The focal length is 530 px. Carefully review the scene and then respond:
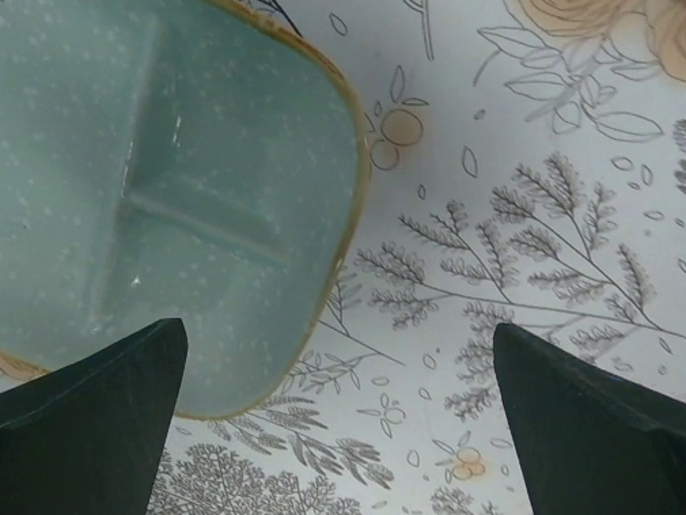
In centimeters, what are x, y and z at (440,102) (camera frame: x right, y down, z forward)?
(3.0, -4.7, 16.3)

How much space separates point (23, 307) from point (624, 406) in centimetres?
18.8

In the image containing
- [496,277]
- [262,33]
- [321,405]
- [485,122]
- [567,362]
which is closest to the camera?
[567,362]

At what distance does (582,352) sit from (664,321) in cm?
3.0

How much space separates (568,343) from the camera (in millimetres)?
193

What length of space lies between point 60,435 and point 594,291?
0.546 feet

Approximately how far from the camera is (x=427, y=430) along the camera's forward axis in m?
0.214

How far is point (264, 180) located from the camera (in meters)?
0.170

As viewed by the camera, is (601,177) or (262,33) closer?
(262,33)

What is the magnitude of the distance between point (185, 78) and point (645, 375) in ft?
0.622

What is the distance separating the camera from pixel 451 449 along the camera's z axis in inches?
8.55

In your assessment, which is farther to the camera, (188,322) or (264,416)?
(264,416)

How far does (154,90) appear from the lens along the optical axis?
15.7cm

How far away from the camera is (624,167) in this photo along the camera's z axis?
0.166 metres

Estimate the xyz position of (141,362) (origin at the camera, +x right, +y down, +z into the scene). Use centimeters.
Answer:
(-4.5, 2.4, 12.0)

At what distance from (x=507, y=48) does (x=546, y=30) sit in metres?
0.012

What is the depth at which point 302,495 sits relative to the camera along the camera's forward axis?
0.771 feet

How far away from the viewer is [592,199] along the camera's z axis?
17.1cm

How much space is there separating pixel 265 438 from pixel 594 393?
16.1cm

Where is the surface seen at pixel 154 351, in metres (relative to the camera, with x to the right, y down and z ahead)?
(-0.045, 0.023, 0.127)

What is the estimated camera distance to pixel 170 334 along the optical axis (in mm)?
139

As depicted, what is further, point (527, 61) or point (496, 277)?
point (496, 277)

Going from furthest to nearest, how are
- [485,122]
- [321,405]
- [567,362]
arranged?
[321,405] → [485,122] → [567,362]
